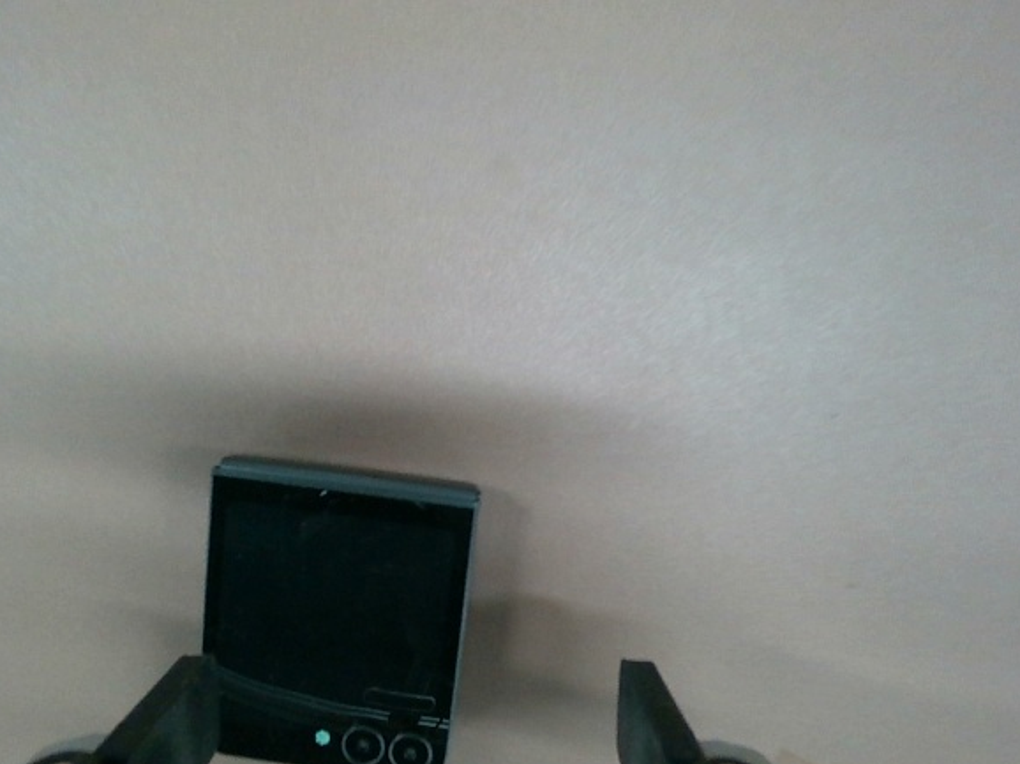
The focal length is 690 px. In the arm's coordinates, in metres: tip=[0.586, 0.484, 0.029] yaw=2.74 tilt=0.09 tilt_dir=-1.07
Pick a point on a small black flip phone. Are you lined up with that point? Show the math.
Small black flip phone: pixel (334, 584)
Spot straight below the gripper: (431, 649)
Error right in the picture ≈ -0.025 m
Error up in the picture ≈ 0.018 m
Picture right, in the arm's axes = (cos(yaw), sin(yaw)) = (cos(2.74), sin(2.74)) = (-0.920, 0.391)
Picture up, in the arm's axes = (-sin(yaw), cos(yaw)) = (-0.391, -0.920)
Move = error right * picture right + error up * picture up = -0.025 * (-0.920, 0.391) + 0.018 * (-0.391, -0.920) = (0.016, -0.026) m
Goal = tip + move = (0.586, 0.484) + (0.016, -0.026) = (0.602, 0.458) m
Distance to move = sqrt(0.016^2 + (-0.026)^2) = 0.031 m
Lined up (within 0.02 m)? 0.031 >= 0.02, so no
